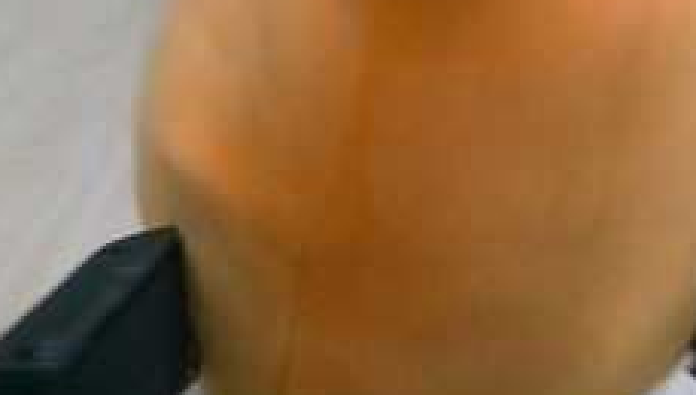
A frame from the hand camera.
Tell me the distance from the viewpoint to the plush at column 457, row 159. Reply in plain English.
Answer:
Seen from the camera, the plush at column 457, row 159 lies at a depth of 74 millimetres.
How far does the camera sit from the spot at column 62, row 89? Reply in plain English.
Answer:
Relative to the camera, the spot at column 62, row 89 sits at a depth of 227 millimetres.
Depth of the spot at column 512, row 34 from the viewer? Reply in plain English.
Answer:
Seen from the camera, the spot at column 512, row 34 lies at a depth of 71 millimetres.
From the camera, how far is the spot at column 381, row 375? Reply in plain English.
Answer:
Along the camera's viewing axis, the spot at column 381, row 375 is 82 millimetres out.
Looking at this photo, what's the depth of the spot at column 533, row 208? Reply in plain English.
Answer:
In camera coordinates, the spot at column 533, row 208 has a depth of 74 millimetres.
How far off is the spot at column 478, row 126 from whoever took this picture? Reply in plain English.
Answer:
The spot at column 478, row 126 lies at roughly 73 millimetres from the camera.
